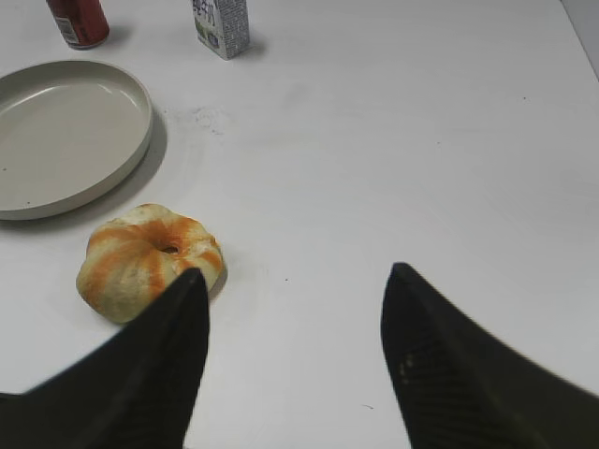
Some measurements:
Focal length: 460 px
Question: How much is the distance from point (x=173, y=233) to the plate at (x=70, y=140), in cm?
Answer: They're about 21.4 centimeters apart.

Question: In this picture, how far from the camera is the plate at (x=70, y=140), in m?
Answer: The depth is 0.505 meters.

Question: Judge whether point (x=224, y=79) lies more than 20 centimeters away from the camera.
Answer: yep

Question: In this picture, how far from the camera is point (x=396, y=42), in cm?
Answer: It's roughly 57.4 centimeters from the lens.

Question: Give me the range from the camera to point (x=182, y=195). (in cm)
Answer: I'd estimate 45.4 centimeters.

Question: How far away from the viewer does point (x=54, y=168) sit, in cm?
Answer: About 48.3 centimeters from the camera.

